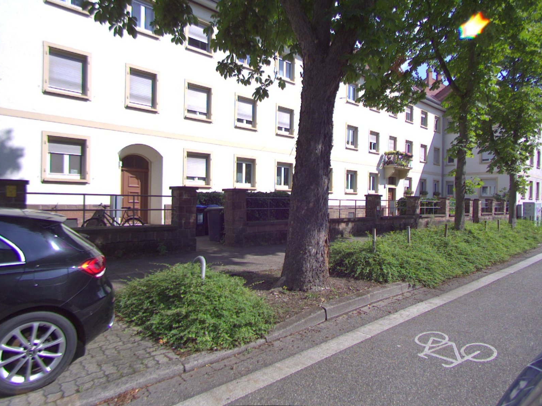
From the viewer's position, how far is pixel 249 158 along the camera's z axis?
1748cm

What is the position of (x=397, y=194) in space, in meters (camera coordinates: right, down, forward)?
(10.14, -0.70, 27.08)

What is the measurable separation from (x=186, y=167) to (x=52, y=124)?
5.23 m

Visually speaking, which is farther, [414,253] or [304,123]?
[414,253]

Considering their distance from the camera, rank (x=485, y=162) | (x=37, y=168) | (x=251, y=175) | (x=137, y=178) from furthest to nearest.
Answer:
1. (x=485, y=162)
2. (x=251, y=175)
3. (x=137, y=178)
4. (x=37, y=168)

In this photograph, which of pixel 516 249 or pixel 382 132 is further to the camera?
pixel 382 132

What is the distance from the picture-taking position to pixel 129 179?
1423cm

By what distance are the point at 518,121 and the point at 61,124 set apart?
1773 cm

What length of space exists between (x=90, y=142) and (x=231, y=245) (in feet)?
23.4

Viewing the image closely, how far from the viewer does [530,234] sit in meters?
12.4

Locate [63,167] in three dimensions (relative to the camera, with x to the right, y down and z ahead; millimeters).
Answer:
(-7542, -1248, 12107)

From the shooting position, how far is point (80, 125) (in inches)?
484

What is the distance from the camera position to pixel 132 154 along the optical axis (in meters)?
14.3

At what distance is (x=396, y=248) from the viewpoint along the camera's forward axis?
671 centimetres

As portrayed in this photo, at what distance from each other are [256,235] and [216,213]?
5.06ft

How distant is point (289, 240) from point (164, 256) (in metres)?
3.69

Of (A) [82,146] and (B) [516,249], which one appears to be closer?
(B) [516,249]

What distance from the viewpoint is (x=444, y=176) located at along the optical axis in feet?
107

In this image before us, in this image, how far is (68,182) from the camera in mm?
12093

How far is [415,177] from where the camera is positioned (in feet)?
95.3

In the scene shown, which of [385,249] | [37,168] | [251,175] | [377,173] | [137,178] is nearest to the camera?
[385,249]

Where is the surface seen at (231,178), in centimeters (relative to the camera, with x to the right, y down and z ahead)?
(-194, -118, 1668)

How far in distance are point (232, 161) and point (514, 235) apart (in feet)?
38.6
